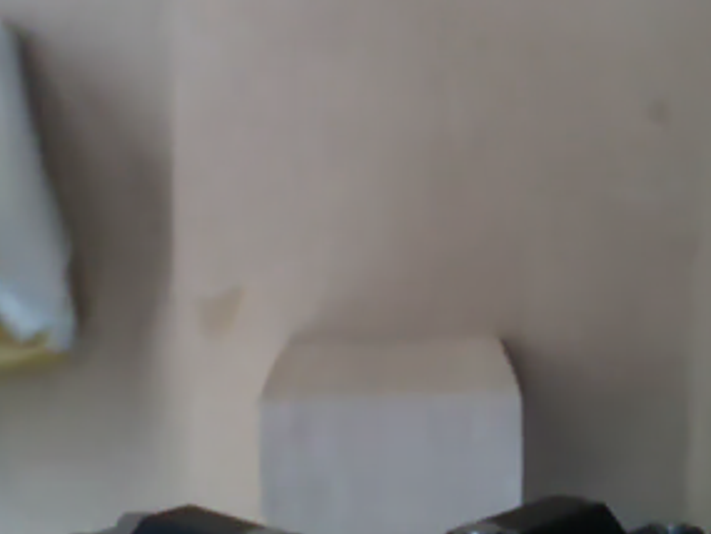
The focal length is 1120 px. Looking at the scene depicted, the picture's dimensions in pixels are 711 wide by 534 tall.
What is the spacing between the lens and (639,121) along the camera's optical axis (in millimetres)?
300

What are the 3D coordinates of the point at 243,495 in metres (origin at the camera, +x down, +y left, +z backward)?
(0.063, 0.031, -0.321)

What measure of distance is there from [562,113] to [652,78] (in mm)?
26

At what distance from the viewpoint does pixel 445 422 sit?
0.25 meters

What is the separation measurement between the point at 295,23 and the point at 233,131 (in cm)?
3.3

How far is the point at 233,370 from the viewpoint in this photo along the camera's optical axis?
1.034 feet

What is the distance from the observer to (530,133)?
30.1 cm

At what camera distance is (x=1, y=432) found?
1.055 feet

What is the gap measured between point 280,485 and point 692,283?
12.9 centimetres

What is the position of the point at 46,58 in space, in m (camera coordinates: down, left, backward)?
(-0.056, 0.083, -0.303)

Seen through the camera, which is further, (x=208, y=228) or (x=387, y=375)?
(x=208, y=228)

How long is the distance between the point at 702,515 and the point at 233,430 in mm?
133

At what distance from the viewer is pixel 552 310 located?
12.17 inches

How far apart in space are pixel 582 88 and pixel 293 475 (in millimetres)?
128

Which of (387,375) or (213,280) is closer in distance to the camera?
(387,375)

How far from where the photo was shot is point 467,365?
28.1 cm

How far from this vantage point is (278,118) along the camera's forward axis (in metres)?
0.30

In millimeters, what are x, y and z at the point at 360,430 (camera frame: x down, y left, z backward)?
(36, -1, -251)

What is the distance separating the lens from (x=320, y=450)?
0.828 ft

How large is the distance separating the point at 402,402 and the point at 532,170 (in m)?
0.09

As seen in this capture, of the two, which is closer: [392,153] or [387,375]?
[387,375]
